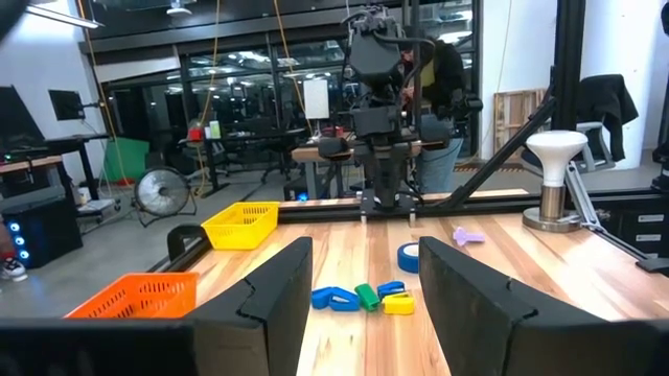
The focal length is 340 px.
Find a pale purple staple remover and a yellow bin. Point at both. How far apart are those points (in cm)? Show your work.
Pale purple staple remover: pixel (463, 238), depth ≈ 61.4 cm
Yellow bin: pixel (237, 229), depth ≈ 65.6 cm
Gap across the image ≈ 42.2 cm
Depth gap = 65.6 - 61.4 = 4.2 cm
Total distance = √(gap across the image² + depth gap²) = √(42.2² + 4.2²) = 42.4 cm
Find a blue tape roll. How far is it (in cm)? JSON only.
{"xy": [408, 252], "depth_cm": 56.3}
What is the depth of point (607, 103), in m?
2.46
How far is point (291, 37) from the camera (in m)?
4.59
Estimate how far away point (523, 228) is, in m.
0.65
